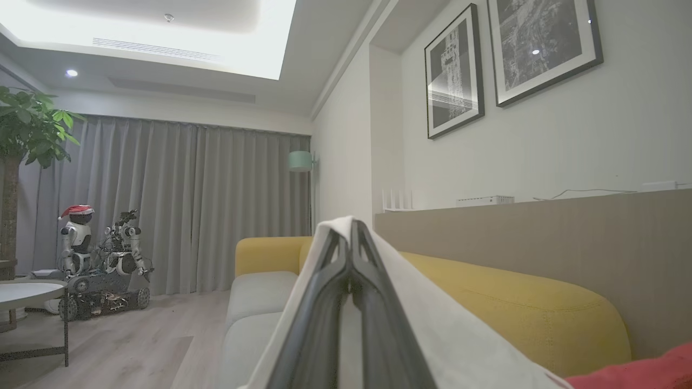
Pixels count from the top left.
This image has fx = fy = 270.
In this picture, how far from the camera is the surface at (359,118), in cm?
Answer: 211.9 centimetres from the camera.
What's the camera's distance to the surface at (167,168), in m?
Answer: Roughly 3.135 metres from the viewpoint.
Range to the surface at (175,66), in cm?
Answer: It's about 260.8 centimetres away.
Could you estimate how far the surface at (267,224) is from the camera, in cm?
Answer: 349.2 centimetres or so.
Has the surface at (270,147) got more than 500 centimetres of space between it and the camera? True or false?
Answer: False
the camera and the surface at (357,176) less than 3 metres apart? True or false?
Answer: True
